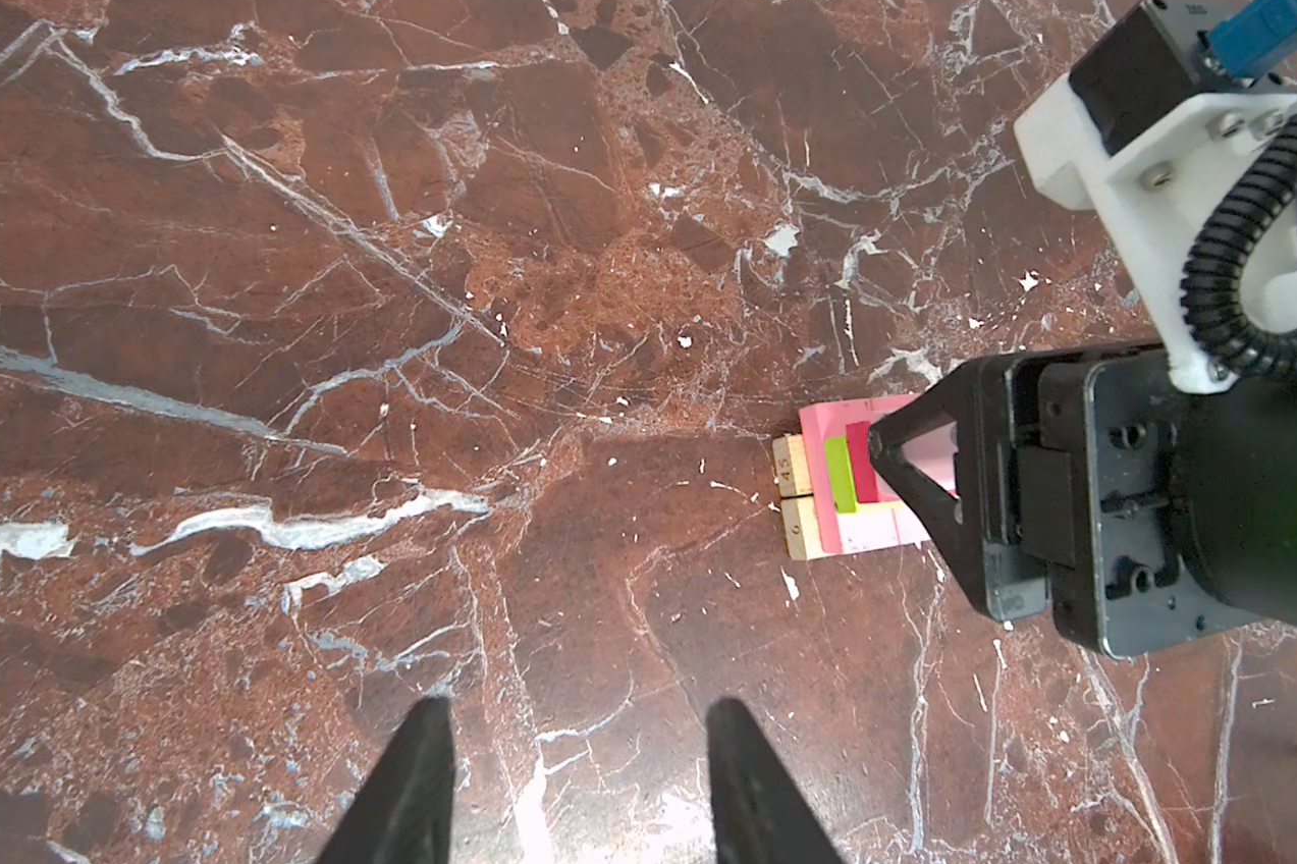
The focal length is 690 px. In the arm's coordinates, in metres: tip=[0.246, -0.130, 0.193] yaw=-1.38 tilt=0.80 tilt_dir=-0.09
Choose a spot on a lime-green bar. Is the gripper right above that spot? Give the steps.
Lime-green bar: at (834, 444)
Where the gripper would land: (451, 636)
Error right in the image ≈ 0.152 m
Error up in the image ≈ 0.070 m
Image right, in the arm's axes = (cos(yaw), sin(yaw)) = (cos(-1.38), sin(-1.38)) = (0.190, -0.982)
Image up, in the arm's axes = (-sin(yaw), cos(yaw)) = (0.982, 0.190)
Move = error right × image right + error up × image up = 0.152 × (0.190, -0.982) + 0.070 × (0.982, 0.190) = (0.098, -0.136) m
New position = tip + move = (0.246, -0.130) + (0.098, -0.136) = (0.344, -0.266) m
Distance to move = √(0.098² + (-0.136)²) = 0.168 m
Lined up (within 0.02 m)? 0.168 ≥ 0.02, so no
